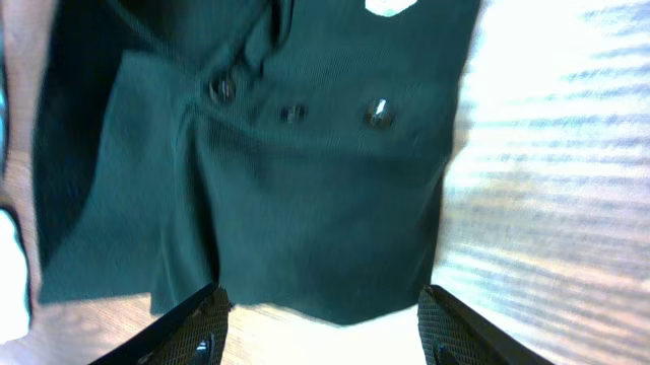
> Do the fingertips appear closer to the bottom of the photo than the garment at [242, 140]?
yes
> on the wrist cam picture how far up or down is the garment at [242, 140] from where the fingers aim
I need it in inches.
0.4 up
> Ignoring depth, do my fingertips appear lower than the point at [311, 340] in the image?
no
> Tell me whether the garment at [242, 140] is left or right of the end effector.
left
